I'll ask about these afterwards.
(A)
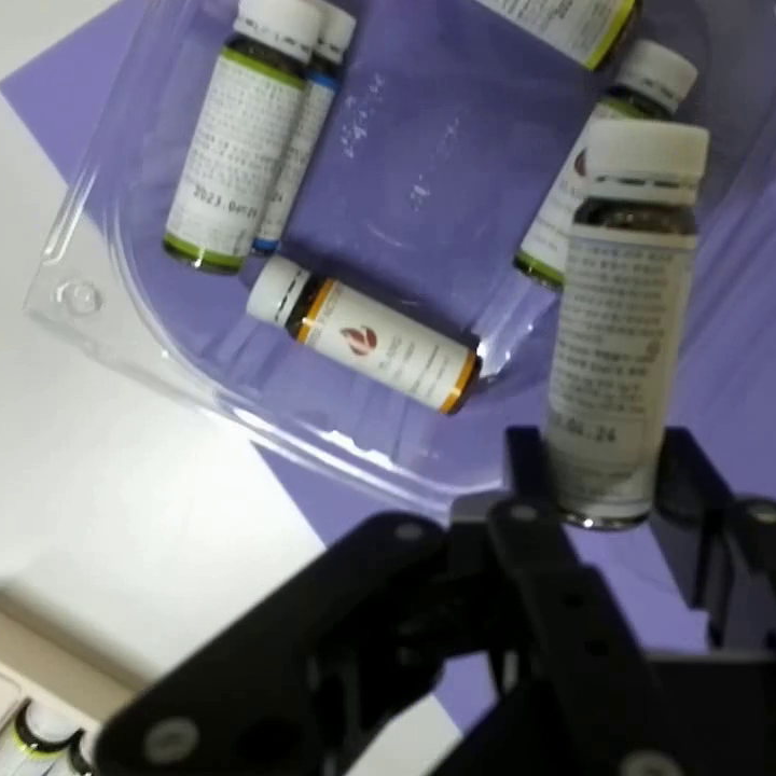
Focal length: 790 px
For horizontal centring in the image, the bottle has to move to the right.
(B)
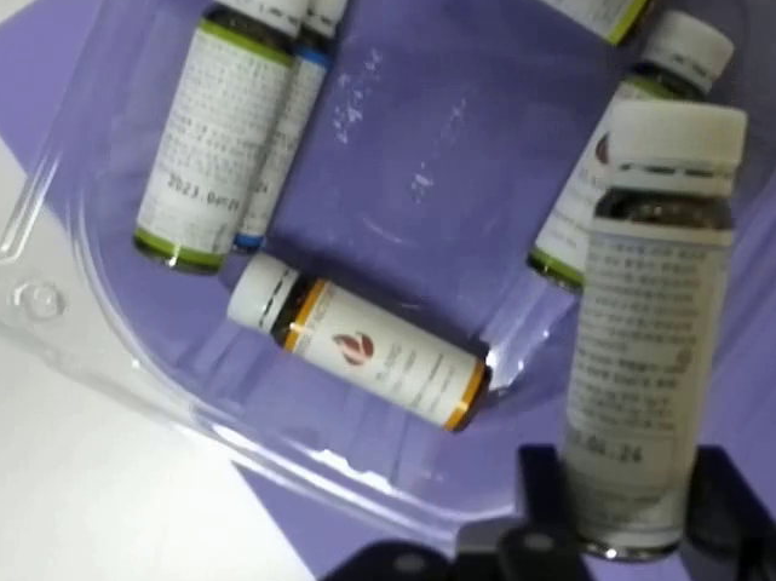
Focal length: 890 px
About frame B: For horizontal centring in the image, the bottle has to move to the right.
